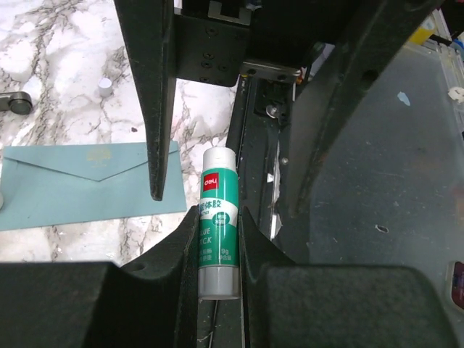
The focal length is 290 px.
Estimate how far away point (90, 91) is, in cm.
42.9
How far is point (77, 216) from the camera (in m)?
0.349
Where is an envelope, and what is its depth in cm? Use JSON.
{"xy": [52, 185], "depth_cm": 35.7}
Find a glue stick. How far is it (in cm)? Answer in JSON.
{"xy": [218, 254], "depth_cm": 12.1}
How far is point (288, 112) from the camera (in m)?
0.517
